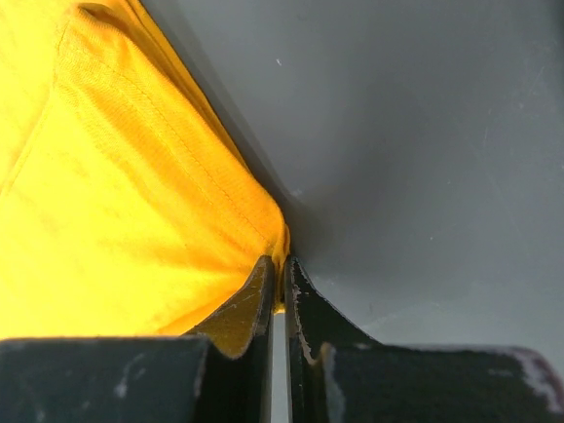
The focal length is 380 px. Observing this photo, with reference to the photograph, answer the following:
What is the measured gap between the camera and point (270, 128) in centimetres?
13.2

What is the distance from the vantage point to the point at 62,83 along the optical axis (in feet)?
0.510

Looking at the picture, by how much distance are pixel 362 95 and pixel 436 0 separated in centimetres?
3.1

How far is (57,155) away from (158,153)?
5.9cm

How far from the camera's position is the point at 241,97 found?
0.434 feet

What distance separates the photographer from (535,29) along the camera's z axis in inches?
3.64

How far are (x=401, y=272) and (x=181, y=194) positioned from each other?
0.089 m

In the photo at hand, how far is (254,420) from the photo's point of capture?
6.1cm

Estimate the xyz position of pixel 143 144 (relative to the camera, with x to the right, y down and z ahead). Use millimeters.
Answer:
(-55, -26, 152)

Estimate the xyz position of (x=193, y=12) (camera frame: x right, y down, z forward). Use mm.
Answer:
(-30, -66, 127)

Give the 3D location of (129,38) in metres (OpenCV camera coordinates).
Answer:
(-0.055, -0.062, 0.137)

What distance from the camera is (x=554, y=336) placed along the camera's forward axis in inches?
4.71

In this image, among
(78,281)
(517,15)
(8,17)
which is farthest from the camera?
(78,281)

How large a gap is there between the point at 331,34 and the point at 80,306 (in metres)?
0.196

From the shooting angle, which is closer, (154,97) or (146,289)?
(154,97)

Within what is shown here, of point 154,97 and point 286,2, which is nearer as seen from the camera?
point 286,2

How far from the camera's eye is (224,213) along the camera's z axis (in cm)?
14.9

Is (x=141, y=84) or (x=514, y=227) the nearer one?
(x=514, y=227)

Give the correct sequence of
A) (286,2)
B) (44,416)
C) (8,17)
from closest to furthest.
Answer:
(44,416) < (286,2) < (8,17)

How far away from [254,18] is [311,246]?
0.080m

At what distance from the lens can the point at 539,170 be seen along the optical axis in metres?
0.104

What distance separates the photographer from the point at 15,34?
16.2cm

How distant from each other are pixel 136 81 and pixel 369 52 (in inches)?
3.40
